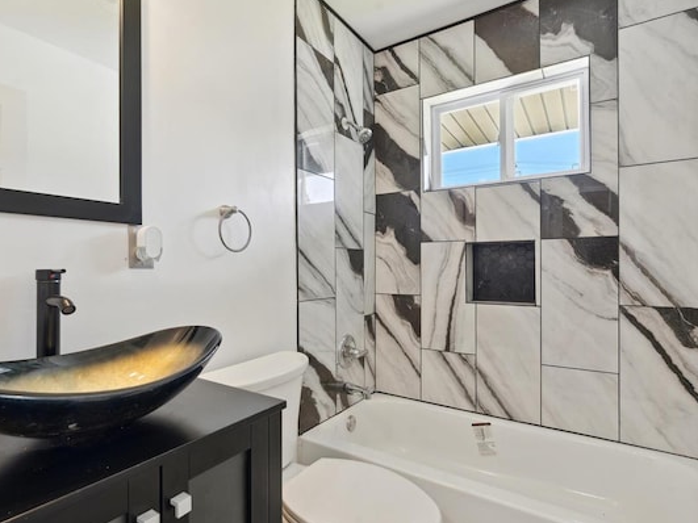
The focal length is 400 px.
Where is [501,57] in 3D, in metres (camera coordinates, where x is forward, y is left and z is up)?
(2.31, -0.86, 1.16)

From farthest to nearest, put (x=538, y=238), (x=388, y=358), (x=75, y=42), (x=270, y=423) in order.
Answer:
1. (x=388, y=358)
2. (x=538, y=238)
3. (x=75, y=42)
4. (x=270, y=423)

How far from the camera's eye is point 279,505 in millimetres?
974

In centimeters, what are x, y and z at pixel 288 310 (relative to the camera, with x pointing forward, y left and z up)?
(192, 30, -24)

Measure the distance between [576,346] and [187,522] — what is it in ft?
6.53

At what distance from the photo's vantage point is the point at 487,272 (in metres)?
2.43

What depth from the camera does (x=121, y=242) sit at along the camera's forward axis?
1216 mm

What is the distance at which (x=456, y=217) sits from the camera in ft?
7.92

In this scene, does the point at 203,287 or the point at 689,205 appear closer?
the point at 203,287

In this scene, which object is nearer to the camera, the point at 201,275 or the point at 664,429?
the point at 201,275

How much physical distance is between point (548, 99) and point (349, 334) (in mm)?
1750

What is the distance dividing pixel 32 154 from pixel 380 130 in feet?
6.82

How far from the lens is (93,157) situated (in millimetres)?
1158

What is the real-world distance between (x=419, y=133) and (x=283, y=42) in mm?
1021

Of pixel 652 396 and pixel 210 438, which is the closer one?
pixel 210 438

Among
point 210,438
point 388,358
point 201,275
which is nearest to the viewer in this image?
point 210,438

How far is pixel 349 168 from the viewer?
7.99ft

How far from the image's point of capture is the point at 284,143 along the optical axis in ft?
6.31

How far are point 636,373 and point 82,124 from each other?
2486 mm

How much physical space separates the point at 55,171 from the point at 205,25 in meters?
0.84

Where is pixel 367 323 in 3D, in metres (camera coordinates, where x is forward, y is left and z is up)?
(2.61, -0.12, -0.41)

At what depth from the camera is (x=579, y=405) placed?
2088mm

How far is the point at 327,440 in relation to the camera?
1836 mm
